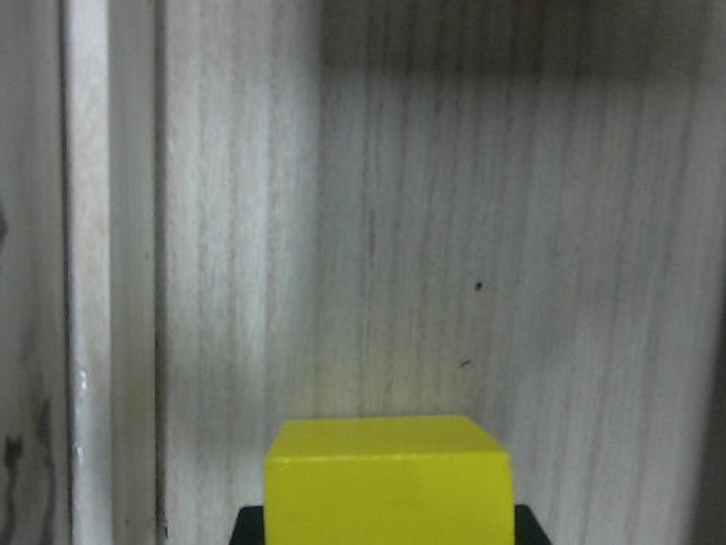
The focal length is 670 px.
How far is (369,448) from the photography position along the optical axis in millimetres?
136

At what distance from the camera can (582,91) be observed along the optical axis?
17.7 cm

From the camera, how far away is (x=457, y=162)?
0.577 ft

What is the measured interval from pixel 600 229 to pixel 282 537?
0.114m

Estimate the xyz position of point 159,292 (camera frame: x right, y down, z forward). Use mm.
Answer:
(-52, 5, 171)

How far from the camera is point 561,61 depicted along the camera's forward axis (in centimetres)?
17.6

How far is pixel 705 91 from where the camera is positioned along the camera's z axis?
180 mm

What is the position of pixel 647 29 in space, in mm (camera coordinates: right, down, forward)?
(72, -62, 177)

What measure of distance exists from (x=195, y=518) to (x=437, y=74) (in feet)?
0.440

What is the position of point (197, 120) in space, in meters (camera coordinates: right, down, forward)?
(-0.041, -0.038, 0.168)

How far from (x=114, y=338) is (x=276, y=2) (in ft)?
0.298

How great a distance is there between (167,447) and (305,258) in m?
0.063

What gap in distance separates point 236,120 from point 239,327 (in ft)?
0.174

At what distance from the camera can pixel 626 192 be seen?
0.594 feet

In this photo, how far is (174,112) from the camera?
167 millimetres

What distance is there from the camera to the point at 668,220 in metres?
0.183

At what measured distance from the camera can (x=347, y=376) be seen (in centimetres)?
17.9

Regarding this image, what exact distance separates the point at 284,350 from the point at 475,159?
0.231 feet
